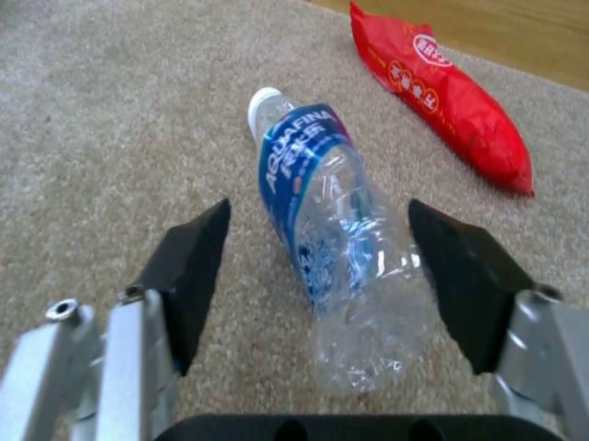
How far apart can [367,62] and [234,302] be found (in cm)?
24.7

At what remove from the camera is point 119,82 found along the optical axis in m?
0.242

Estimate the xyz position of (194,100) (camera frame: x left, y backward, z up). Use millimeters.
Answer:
(83, -244, 72)

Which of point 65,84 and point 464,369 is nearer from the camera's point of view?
point 464,369

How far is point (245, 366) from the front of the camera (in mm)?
139

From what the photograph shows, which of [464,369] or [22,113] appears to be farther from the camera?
[22,113]

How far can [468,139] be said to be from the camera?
23.4 centimetres

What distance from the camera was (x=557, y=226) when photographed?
0.732ft

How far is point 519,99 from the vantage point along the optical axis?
0.331 m

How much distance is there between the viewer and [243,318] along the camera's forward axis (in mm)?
151

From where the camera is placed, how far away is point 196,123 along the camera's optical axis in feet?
0.748

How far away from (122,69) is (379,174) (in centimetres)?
22.5

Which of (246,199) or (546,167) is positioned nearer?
(246,199)

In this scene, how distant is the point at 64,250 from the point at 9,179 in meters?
0.060

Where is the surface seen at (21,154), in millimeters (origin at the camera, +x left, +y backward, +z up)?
(175, -188, 30)

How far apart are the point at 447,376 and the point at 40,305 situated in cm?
20.2

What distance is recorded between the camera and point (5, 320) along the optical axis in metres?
0.135

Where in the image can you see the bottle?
[331, 244]
